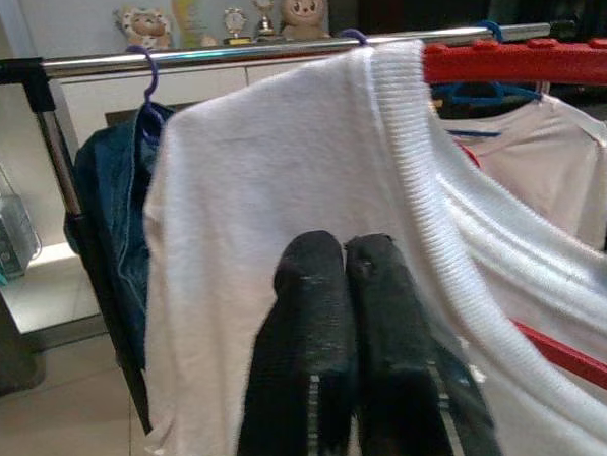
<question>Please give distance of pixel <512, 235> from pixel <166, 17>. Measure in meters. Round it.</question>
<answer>about 1.19 m</answer>
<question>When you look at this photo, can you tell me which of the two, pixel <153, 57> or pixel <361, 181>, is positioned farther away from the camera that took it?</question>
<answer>pixel <153, 57></answer>
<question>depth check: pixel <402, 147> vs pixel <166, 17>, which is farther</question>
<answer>pixel <166, 17></answer>
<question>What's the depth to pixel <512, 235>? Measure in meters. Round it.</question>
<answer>about 0.13 m</answer>
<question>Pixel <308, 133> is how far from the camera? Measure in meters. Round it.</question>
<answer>about 0.11 m</answer>
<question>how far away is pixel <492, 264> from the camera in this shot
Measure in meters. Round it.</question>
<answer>about 0.13 m</answer>
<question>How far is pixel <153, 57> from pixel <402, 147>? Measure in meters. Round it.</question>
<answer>about 0.46 m</answer>
